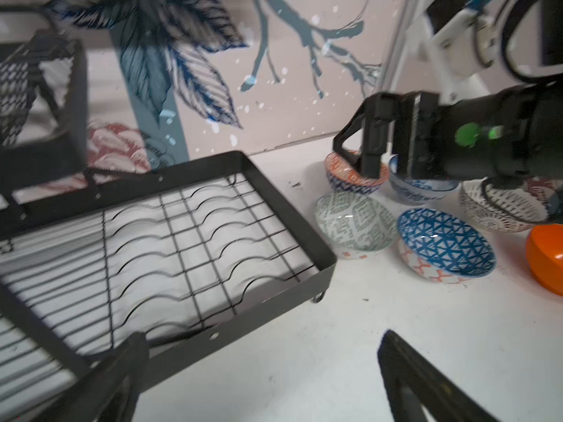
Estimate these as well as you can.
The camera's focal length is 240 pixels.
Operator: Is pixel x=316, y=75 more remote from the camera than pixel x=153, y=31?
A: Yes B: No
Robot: A
